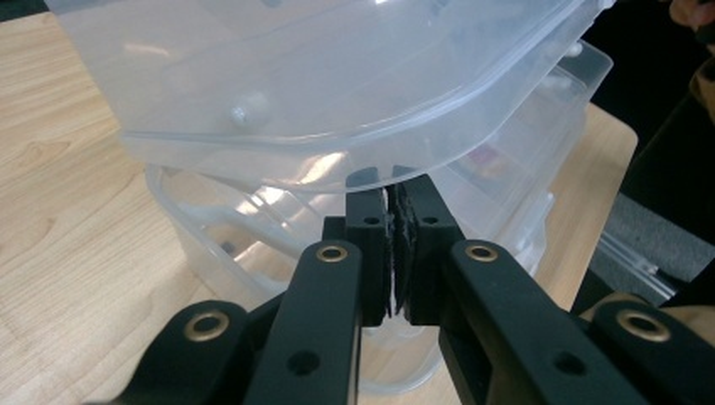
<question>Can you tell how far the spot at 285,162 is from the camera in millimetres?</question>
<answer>104 millimetres</answer>
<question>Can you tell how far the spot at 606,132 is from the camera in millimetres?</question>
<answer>497 millimetres</answer>
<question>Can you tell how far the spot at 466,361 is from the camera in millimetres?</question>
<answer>71 millimetres</answer>
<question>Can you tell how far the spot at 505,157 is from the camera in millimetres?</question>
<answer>416 millimetres</answer>
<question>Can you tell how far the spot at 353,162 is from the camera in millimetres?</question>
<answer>101 millimetres</answer>
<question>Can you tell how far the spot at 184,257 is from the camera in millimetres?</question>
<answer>278 millimetres</answer>
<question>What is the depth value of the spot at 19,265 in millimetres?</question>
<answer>250 millimetres</answer>
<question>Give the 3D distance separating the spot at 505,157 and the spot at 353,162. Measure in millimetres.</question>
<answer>360 millimetres</answer>
